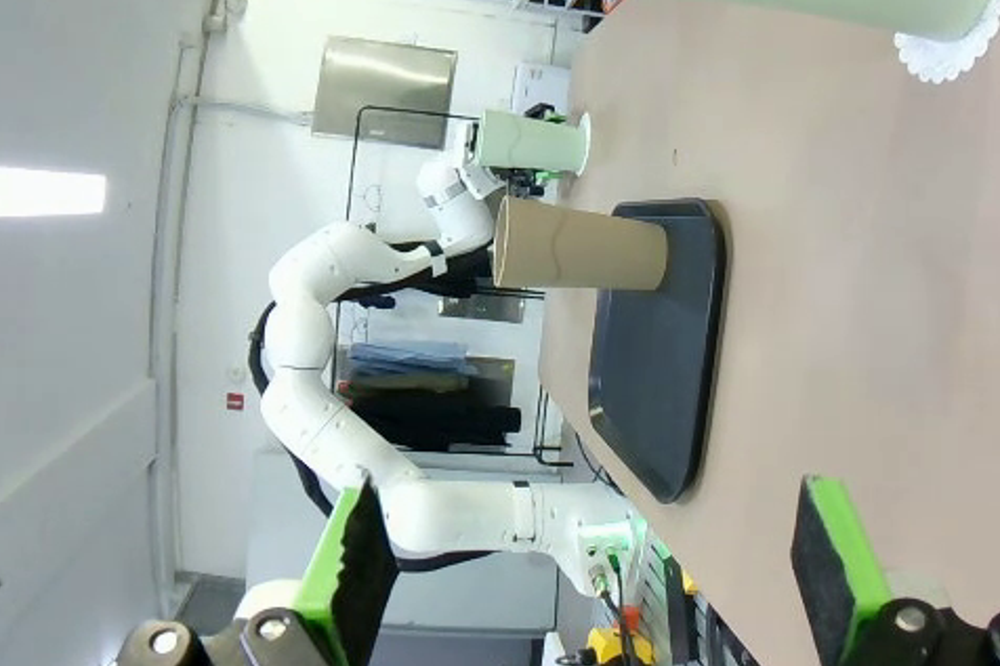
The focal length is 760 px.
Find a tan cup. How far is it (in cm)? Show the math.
Pixel: (551, 246)
Endpoints: (494, 242), (666, 245)
Span in the image = √((666 - 494)² + (245 - 242)²) = 172 px
Real span ≈ 16.3 cm
Distance from the camera = focal length · real span / span in the image = 760 · 16.3 / 172 = 72.0 cm
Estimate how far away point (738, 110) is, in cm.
59.5
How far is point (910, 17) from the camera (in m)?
0.319
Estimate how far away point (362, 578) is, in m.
0.121
